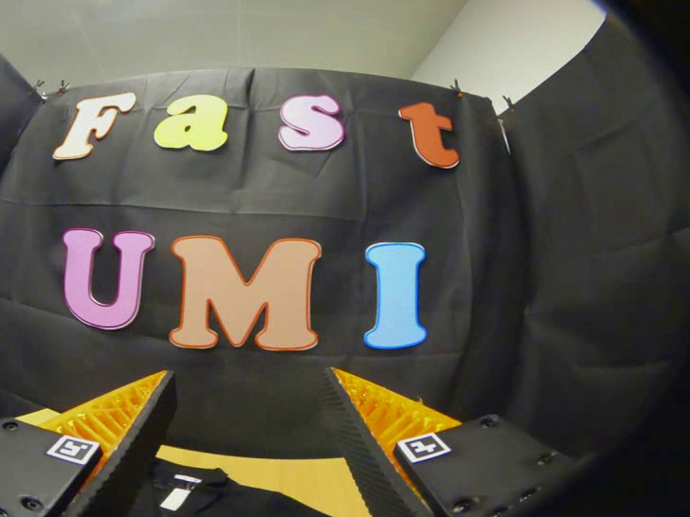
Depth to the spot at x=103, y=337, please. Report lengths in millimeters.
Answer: roughly 548 millimeters
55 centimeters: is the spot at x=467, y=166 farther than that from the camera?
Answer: yes
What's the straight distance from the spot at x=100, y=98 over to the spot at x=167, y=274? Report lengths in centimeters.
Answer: roughly 78 centimeters
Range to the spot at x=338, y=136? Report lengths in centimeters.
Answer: roughly 84 centimeters
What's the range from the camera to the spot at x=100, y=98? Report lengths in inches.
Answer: roughly 27 inches
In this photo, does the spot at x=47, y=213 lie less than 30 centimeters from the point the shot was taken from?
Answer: no
